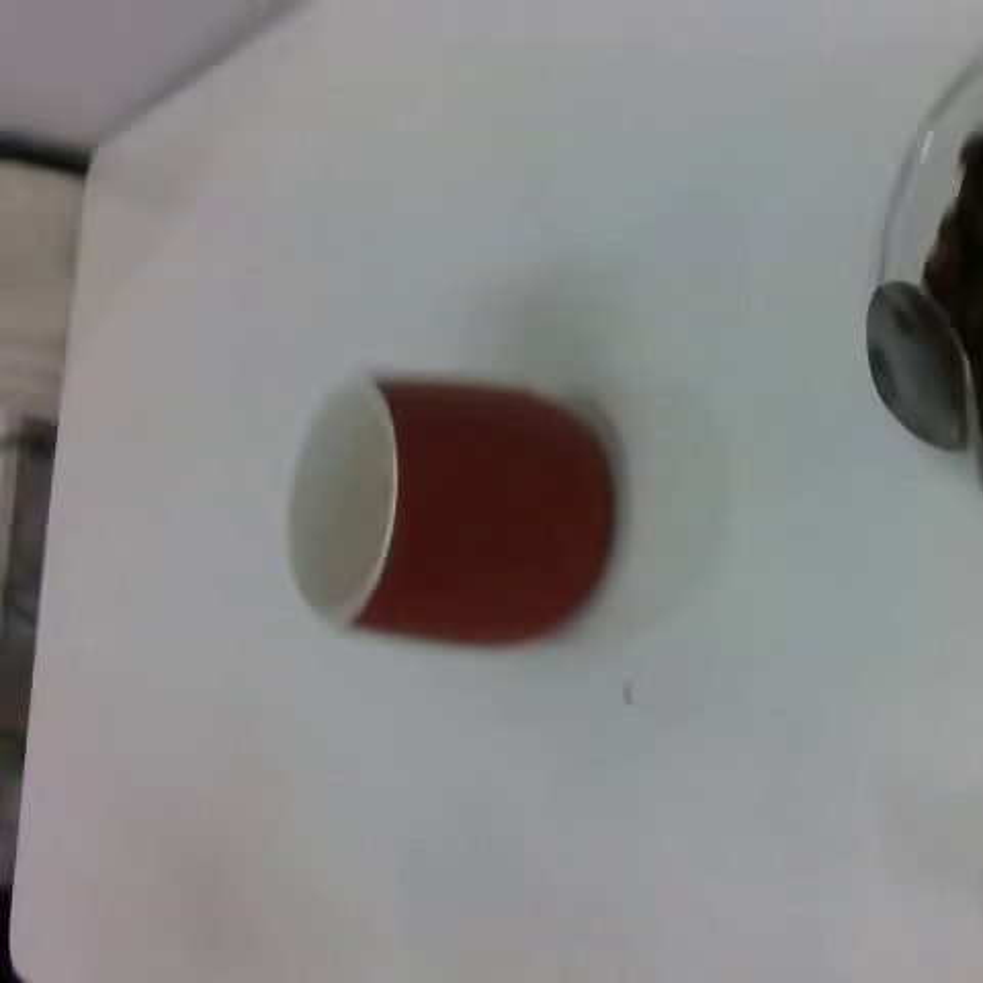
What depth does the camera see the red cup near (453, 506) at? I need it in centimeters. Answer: Roughly 38.8 centimeters.
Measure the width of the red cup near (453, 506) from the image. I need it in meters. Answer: Roughly 0.111 meters.
